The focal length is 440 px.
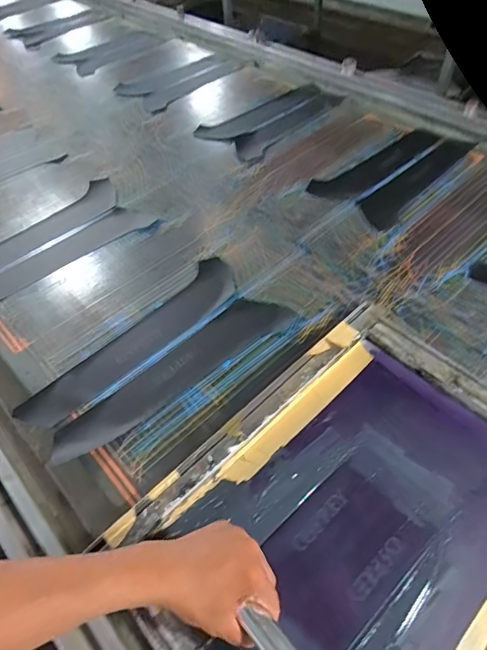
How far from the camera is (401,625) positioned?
0.484 meters

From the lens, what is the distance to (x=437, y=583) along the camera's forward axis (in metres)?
0.507

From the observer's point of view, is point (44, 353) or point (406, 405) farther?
point (44, 353)

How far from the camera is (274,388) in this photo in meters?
0.655

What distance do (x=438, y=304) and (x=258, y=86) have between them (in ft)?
3.153

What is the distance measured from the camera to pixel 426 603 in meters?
0.496

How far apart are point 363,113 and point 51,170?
0.845 meters

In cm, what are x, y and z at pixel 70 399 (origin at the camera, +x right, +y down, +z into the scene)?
(-26.9, 11.6, 69.1)

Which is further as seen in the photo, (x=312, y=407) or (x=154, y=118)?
(x=154, y=118)

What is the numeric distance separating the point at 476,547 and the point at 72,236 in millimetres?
899

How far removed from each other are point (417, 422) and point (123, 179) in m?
0.852

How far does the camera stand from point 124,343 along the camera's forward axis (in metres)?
0.759

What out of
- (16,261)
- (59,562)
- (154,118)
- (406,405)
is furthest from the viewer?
(154,118)

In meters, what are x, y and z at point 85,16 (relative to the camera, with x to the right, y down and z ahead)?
(-0.697, -1.359, 1.963)

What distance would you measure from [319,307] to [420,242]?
27.1 centimetres

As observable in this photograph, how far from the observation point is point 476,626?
479 mm

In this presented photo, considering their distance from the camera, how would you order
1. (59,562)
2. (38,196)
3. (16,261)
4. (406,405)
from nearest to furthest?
1. (59,562)
2. (406,405)
3. (16,261)
4. (38,196)

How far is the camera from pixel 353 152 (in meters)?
1.086

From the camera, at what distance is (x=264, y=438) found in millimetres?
627

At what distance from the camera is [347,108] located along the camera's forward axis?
1.230 metres

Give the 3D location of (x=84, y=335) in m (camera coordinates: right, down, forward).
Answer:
(-0.278, 0.018, 0.777)

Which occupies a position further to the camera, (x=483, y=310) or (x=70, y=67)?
(x=70, y=67)

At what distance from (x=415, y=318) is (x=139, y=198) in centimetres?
66.1
